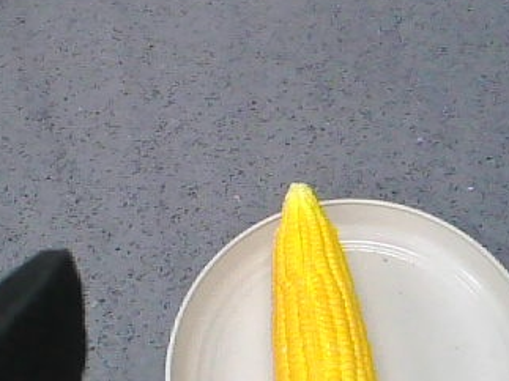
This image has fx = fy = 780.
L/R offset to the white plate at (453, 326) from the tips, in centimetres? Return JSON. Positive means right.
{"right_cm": 7.5}

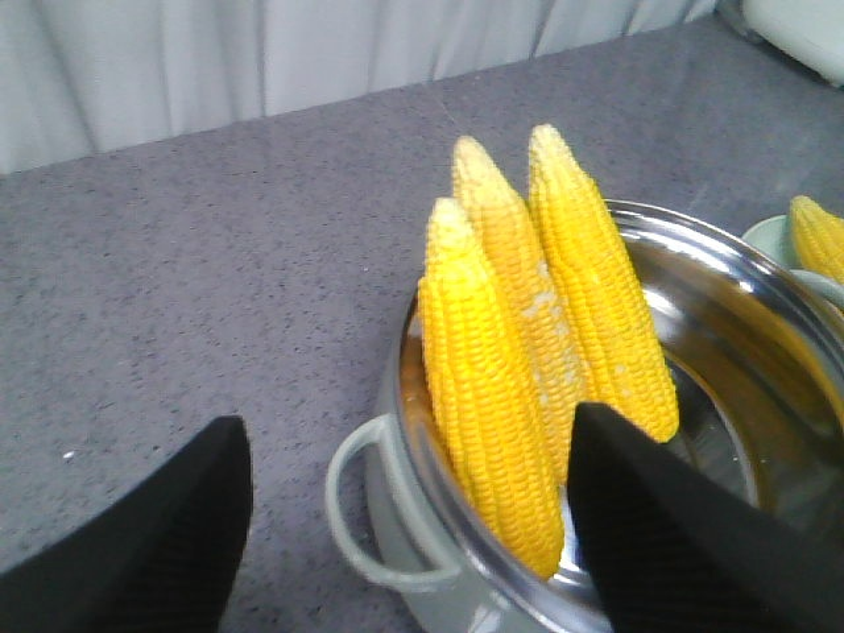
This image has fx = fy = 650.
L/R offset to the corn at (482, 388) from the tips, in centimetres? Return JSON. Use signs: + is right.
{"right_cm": 3.4}

